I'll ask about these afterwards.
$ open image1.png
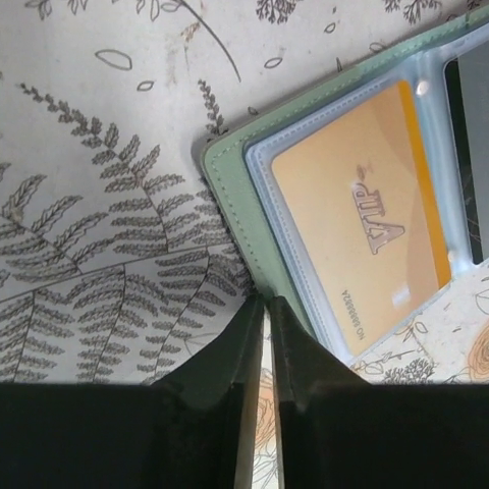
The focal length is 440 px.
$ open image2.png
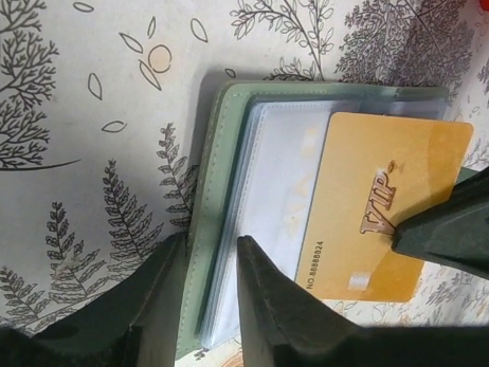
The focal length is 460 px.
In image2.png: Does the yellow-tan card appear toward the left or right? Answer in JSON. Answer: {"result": "right"}
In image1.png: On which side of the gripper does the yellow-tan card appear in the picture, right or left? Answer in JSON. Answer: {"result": "right"}
